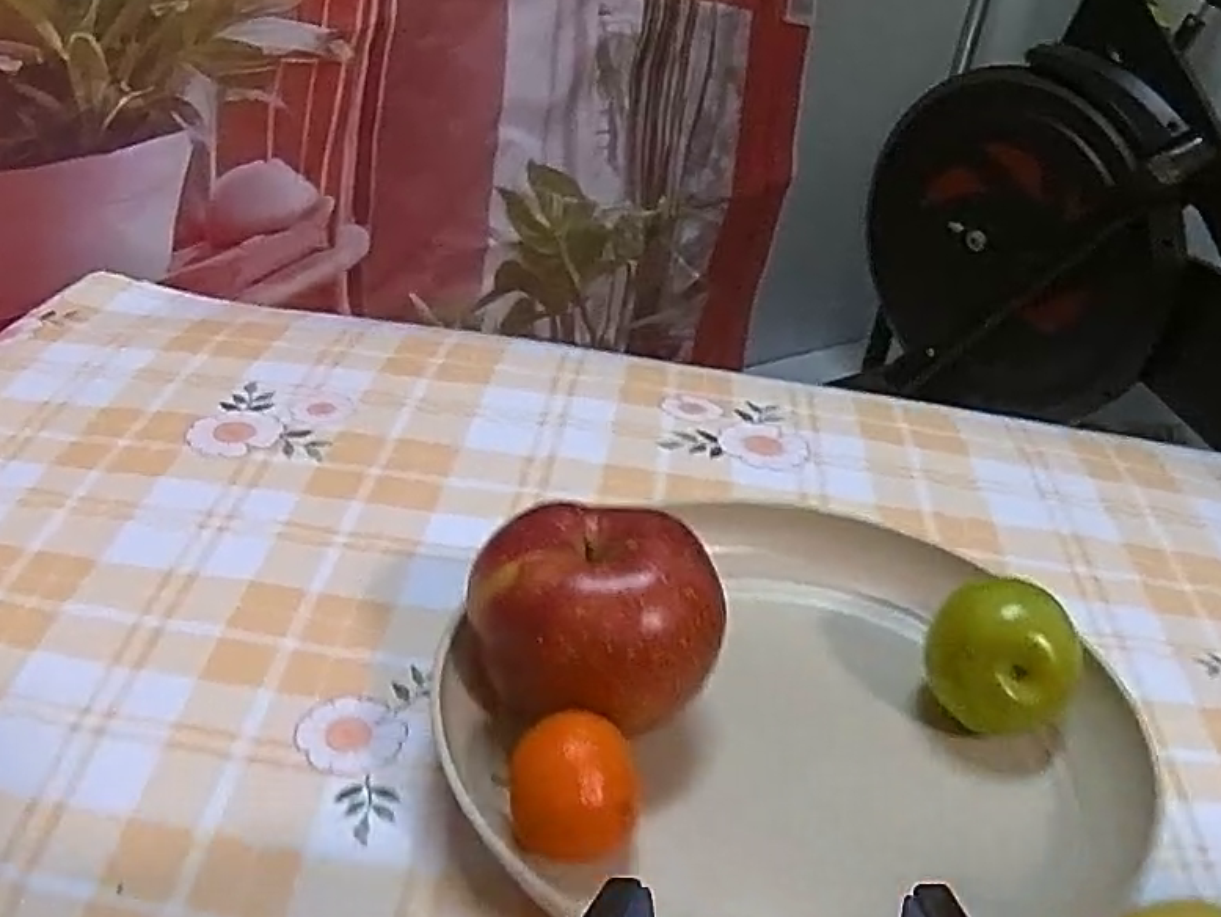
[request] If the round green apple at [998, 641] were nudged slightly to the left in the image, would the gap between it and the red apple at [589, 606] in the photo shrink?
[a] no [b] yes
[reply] [b]
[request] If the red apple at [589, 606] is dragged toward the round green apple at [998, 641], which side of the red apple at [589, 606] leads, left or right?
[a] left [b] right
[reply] [b]
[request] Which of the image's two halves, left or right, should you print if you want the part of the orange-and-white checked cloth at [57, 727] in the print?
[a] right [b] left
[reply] [b]
